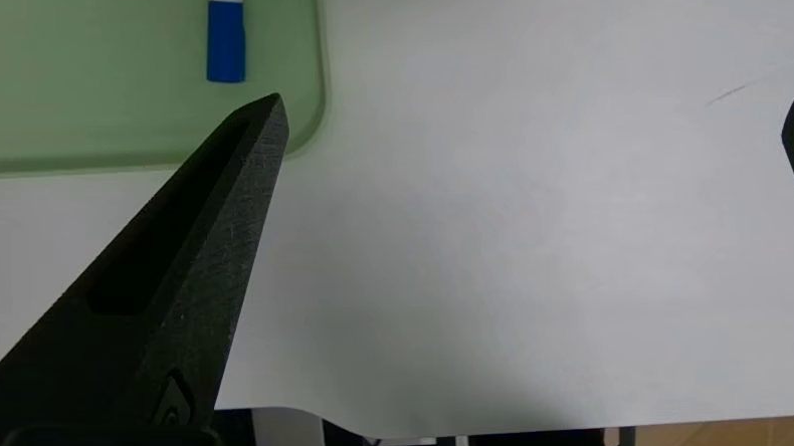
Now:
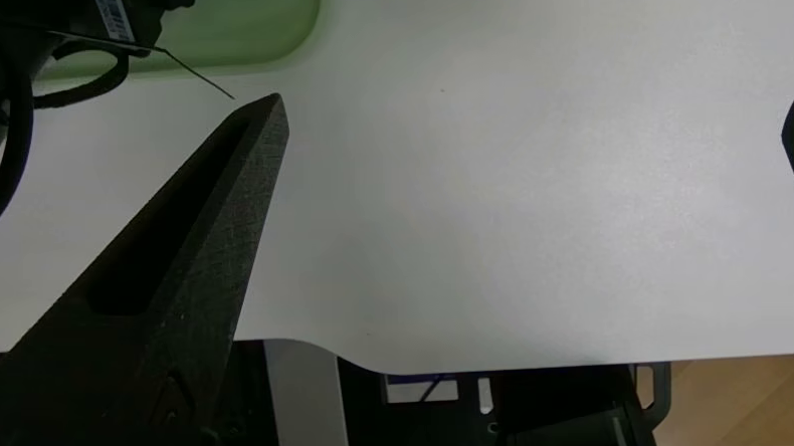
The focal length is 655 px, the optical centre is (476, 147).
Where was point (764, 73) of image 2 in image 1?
[730, 173]
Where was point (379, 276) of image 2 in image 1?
[372, 350]
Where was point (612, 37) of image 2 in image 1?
[595, 138]
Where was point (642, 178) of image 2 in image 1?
[618, 264]
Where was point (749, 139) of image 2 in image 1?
[715, 230]
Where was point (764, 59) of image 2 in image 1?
[730, 160]
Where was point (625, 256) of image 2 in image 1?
[601, 333]
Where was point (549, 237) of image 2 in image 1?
[531, 316]
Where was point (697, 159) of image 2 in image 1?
[668, 247]
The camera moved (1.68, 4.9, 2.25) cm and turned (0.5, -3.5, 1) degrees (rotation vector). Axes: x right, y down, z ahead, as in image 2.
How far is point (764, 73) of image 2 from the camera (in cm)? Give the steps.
In image 1: (730, 173)
Lens distortion: small
Without the rotation = (730, 173) rotated by (-0.5, 3.5, -1) degrees = (778, 175)
Parallax in y = 175 - 73 = 102 px
Pixels from centre = 175 - 147 = 28 px
Depth = (focal length * move down - pixels from centre * move ahead) / parallax = (655 * 4.9 - 28 * 2.25) / 102 = (3209.5 - 63) / 102 = 3146.5 / 102 = 30.8 cm
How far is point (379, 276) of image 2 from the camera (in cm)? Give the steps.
In image 1: (372, 350)
Lens distortion: small
Without the rotation = (372, 350) rotated by (-0.5, 3.5, -1) degrees = (416, 356)
Parallax in y = 356 - 276 = 80 px
Pixels from centre = 356 - 147 = 209 px
Depth = (focal length * move down - pixels from centre * move ahead) / parallax = (655 * 4.9 - 209 * 2.25) / 80 = (3209.5 - 470.25) / 80 = 2739.25 / 80 = 34.2 cm
